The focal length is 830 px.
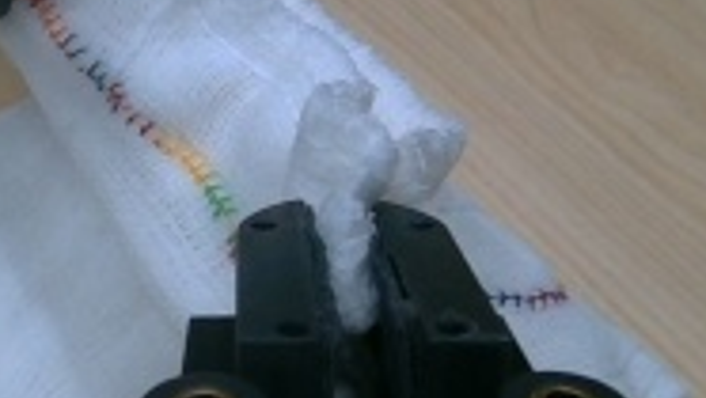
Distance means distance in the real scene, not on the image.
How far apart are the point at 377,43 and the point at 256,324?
0.536 ft

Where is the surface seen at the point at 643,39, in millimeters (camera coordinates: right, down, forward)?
(80, -44, 239)

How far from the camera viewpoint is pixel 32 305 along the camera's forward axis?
16.9 centimetres

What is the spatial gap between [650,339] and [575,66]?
0.082m

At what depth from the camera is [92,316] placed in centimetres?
16.8

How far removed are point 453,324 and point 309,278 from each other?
0.050 feet

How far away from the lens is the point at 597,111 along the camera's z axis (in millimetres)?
220

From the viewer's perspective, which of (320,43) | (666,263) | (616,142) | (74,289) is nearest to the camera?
(320,43)

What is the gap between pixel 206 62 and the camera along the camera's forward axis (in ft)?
0.382

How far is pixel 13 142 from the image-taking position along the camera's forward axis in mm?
196

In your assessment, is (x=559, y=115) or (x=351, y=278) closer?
(x=351, y=278)

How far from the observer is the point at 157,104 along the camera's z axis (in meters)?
0.118

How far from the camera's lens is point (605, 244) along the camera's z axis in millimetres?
195

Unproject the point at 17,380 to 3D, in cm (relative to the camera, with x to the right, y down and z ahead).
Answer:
(-6.7, 3.6, 15.9)

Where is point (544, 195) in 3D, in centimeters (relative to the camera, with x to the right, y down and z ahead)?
(4.5, -0.1, 20.2)

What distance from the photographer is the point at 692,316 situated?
0.185 metres

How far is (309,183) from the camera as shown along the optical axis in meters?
0.105

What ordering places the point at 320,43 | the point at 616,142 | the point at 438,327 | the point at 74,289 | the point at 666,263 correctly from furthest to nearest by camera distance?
1. the point at 616,142
2. the point at 666,263
3. the point at 74,289
4. the point at 320,43
5. the point at 438,327

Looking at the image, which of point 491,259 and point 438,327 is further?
point 491,259

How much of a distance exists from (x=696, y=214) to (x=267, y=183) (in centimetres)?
12.9

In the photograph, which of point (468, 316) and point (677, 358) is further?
point (677, 358)

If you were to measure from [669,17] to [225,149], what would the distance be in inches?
6.93

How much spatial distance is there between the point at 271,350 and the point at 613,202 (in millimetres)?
147
